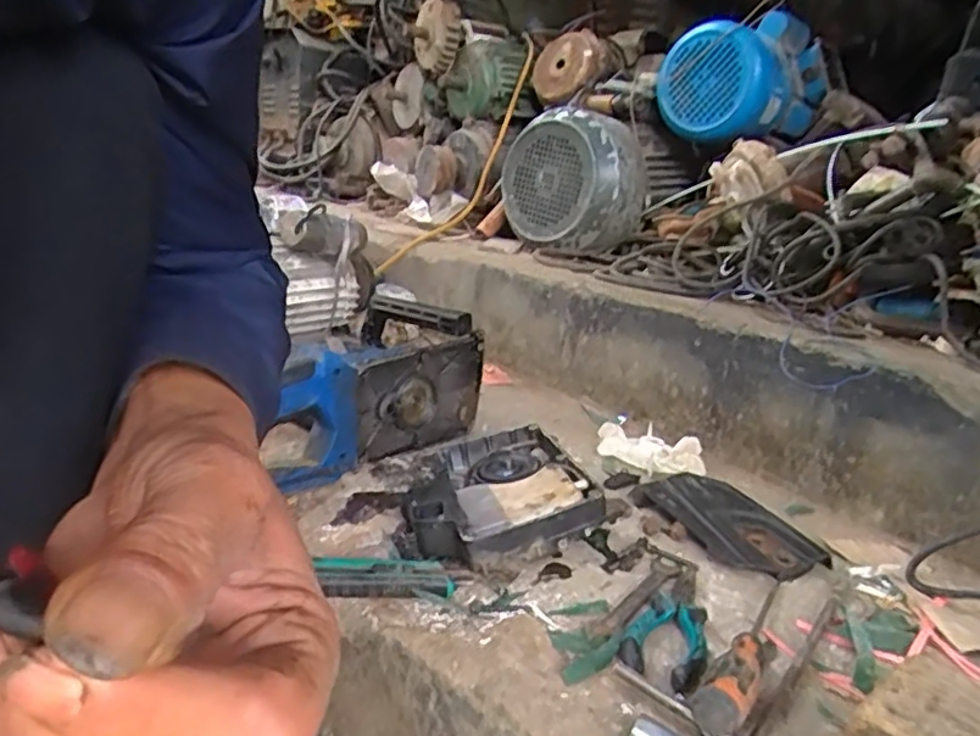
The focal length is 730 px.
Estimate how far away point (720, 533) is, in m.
0.693
